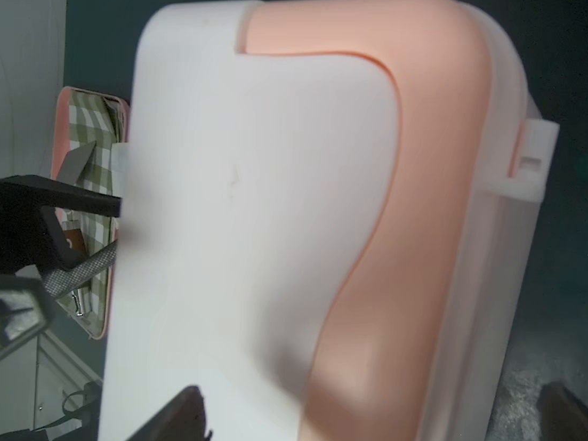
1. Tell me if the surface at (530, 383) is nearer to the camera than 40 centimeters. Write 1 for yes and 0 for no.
1
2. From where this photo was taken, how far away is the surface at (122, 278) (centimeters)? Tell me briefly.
Close to 17.7 centimeters.
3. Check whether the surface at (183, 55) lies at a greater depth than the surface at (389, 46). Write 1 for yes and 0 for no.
1
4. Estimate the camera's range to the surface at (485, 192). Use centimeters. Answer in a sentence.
It's 7.9 centimeters away.
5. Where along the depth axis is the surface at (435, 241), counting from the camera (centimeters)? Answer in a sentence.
I'd say 7.9 centimeters.
